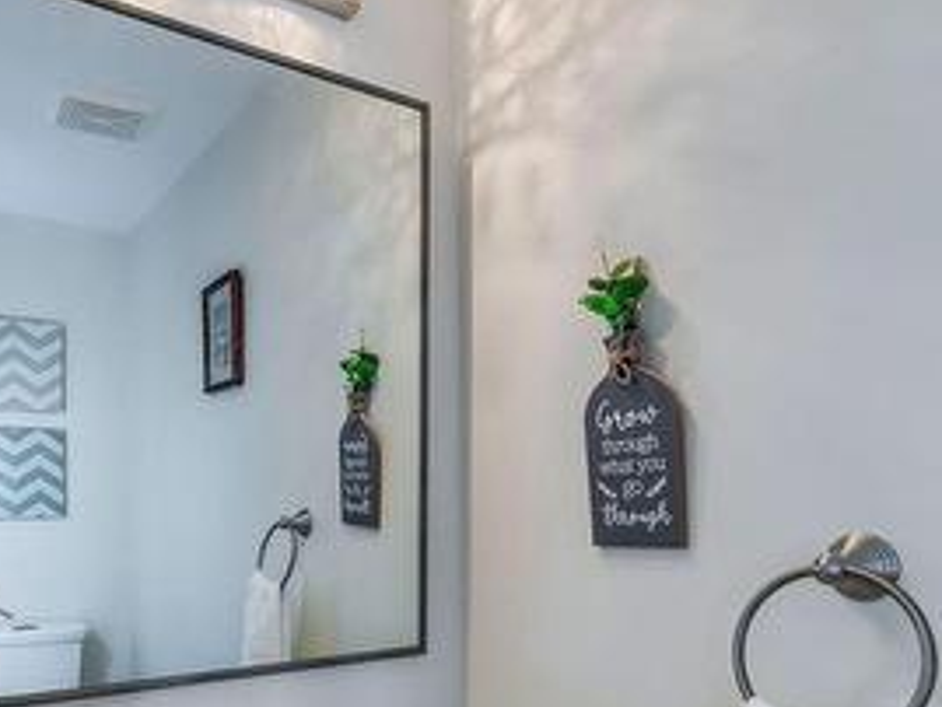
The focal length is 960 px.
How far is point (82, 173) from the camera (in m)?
0.92
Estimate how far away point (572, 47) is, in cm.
99.2
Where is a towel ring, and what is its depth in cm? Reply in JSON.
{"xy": [863, 586], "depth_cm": 73.4}
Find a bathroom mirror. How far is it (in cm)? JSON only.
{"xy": [162, 344], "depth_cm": 95.8}
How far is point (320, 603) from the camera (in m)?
1.05
